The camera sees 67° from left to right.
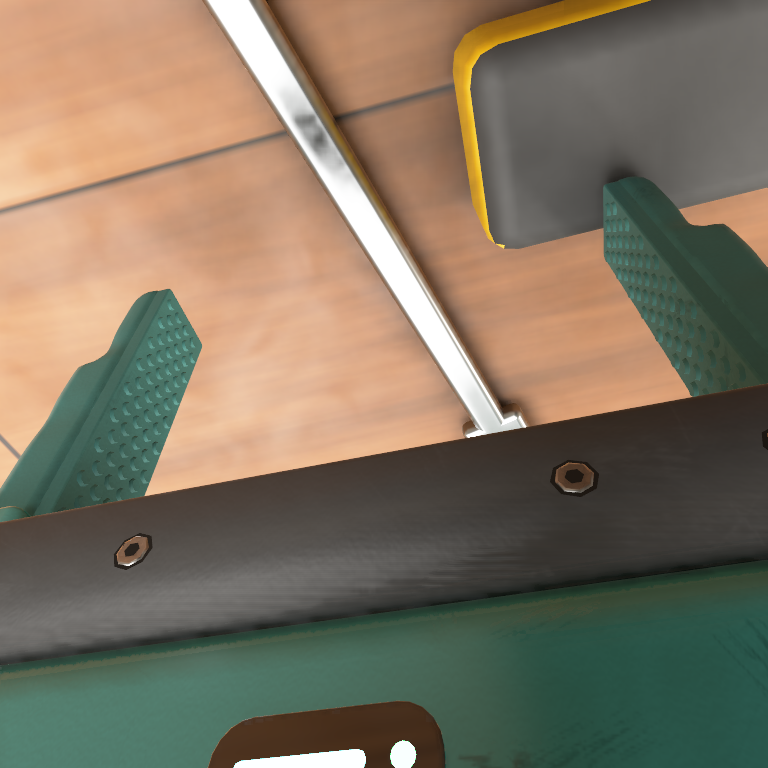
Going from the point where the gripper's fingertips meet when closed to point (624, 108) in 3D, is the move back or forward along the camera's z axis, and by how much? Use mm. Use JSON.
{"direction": "back", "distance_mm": 25}

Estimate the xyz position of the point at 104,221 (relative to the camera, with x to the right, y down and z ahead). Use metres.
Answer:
(-0.080, -0.047, 0.165)

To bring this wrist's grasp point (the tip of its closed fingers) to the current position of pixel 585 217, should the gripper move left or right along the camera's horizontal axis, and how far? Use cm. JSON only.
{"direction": "right", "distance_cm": 4.9}

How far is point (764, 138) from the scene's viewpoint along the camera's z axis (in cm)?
13.1

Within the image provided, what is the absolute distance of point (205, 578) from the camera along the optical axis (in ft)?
0.202

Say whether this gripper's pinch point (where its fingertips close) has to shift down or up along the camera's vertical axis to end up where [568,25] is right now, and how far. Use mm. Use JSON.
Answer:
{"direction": "up", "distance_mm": 44}

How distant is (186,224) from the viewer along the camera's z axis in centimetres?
16.7

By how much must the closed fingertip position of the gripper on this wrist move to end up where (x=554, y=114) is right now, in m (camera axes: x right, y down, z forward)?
(0.037, -0.029, -0.025)

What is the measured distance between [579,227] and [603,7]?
1.81 inches

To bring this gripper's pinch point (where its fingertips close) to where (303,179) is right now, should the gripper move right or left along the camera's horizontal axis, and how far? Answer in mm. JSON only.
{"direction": "left", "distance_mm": 22}

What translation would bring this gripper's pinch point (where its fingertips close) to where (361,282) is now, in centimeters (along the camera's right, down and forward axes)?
(-0.7, -0.3, 3.3)

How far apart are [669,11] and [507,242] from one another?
0.056 m

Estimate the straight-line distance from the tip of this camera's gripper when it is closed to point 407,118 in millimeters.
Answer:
42

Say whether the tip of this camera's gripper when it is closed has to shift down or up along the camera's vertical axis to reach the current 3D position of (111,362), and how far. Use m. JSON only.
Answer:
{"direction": "down", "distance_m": 0.024}

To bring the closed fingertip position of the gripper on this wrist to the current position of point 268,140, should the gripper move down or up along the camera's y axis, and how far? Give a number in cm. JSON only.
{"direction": "up", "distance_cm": 3.6}

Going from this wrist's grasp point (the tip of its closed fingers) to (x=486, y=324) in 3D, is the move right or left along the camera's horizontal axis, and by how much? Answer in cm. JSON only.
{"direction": "right", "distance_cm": 3.5}

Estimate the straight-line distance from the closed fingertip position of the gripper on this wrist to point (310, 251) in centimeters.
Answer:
3.5

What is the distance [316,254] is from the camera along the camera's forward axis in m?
0.175

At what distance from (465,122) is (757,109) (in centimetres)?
6.4

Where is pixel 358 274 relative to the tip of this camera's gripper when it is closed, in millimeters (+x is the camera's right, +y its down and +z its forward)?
(-8, -5, 31)
